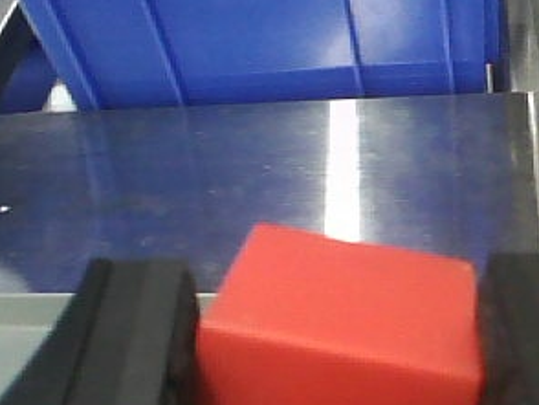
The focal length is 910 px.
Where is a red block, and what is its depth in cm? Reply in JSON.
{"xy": [336, 367], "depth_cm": 9.9}
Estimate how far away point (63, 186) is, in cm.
58.7
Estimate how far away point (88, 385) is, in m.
0.088
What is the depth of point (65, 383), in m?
0.088
